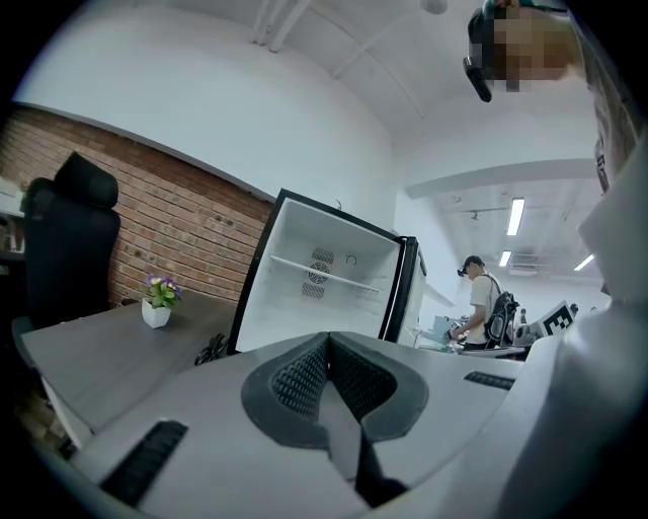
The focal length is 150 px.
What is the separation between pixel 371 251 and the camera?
545 mm

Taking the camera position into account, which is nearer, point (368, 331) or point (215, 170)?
point (368, 331)

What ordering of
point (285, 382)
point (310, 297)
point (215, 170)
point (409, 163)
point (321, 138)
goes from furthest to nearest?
point (409, 163) → point (321, 138) → point (215, 170) → point (310, 297) → point (285, 382)

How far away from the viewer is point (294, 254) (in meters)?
0.57

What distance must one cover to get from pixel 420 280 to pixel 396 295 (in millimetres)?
260

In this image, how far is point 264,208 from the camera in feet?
3.04

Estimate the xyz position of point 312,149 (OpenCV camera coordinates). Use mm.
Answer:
(-94, -786, 964)

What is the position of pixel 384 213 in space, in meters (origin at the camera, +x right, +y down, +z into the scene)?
(0.552, -0.423, 1.350)

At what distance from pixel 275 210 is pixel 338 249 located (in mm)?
320

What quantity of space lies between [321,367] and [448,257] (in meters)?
2.48

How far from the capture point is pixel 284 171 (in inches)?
33.76

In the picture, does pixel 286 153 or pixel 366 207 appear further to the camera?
pixel 366 207

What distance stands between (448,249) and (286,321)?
7.695 feet

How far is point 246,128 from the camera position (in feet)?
2.29

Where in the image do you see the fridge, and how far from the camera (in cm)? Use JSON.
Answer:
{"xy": [313, 300], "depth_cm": 57.7}

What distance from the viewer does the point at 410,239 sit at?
1.409 feet

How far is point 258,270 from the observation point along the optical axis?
0.35 meters

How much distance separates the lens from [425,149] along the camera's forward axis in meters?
1.26

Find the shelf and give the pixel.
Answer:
(321, 273)
